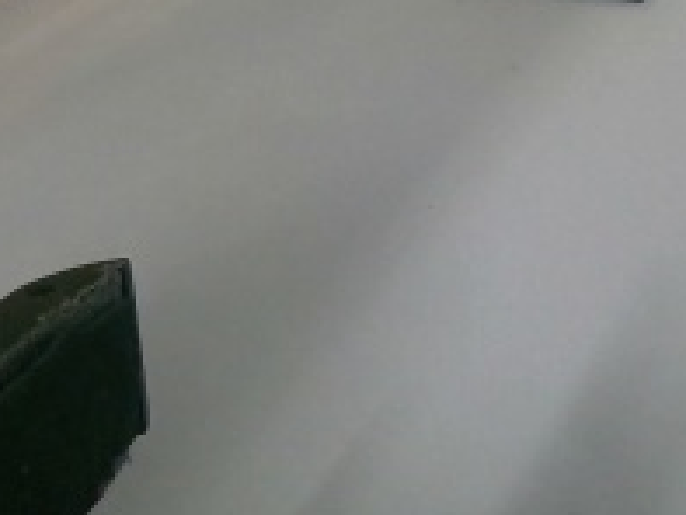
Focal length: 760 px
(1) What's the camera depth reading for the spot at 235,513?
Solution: roughly 13.8 cm
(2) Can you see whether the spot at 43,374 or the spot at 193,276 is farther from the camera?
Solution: the spot at 193,276
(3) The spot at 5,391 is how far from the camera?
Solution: roughly 6.8 cm
